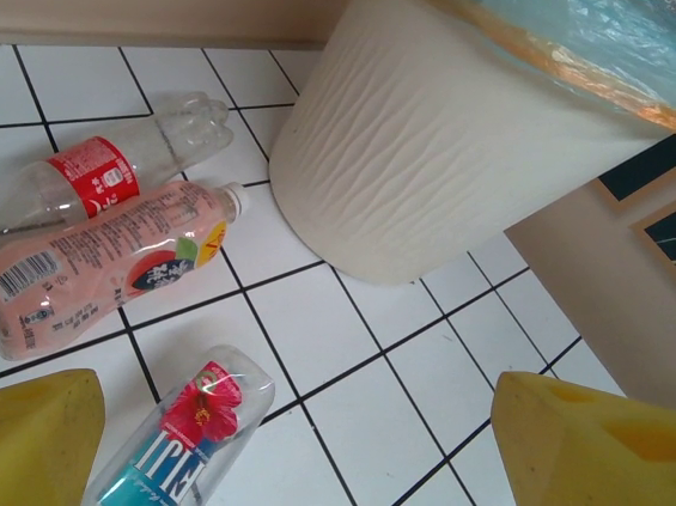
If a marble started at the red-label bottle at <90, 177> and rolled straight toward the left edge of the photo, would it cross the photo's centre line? no
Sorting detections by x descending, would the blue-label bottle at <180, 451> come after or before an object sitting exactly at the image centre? after
